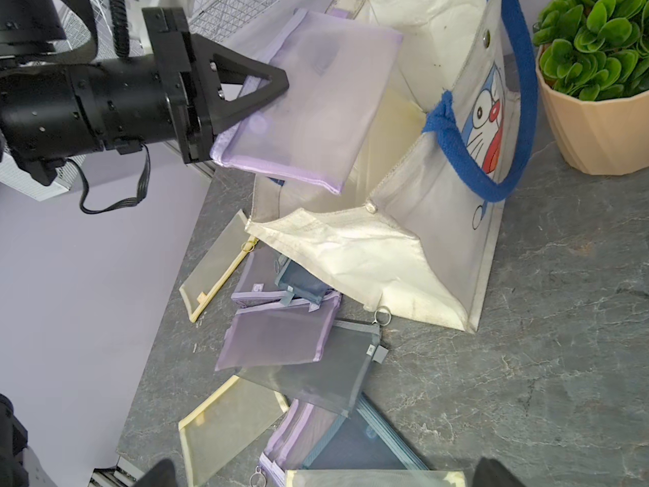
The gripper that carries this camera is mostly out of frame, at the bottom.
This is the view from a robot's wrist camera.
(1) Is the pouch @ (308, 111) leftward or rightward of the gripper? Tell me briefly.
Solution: It's left for the pouch @ (308, 111).
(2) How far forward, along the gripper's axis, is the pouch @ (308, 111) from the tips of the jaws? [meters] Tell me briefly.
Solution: About 0.231 m along the axis.
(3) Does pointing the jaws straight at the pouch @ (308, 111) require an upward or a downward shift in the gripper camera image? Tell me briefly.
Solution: Move up in the image.
